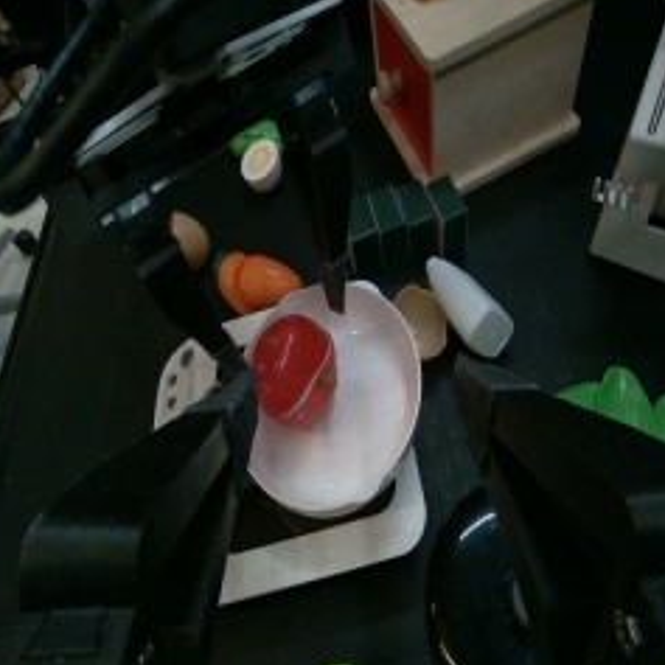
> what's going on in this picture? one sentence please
black gripper jaws reach over a dark table where a pale bowl holds a red toy fruit, with other play food and a wooden box scattered around.
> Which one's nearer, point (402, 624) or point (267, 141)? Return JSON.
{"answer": "point (402, 624)"}
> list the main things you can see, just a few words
pale bowl, red toy fruit, toy carrot, egg pieces, green blocks, wooden box, black grippers
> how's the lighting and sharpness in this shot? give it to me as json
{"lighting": "dim", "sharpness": "a bit soft"}
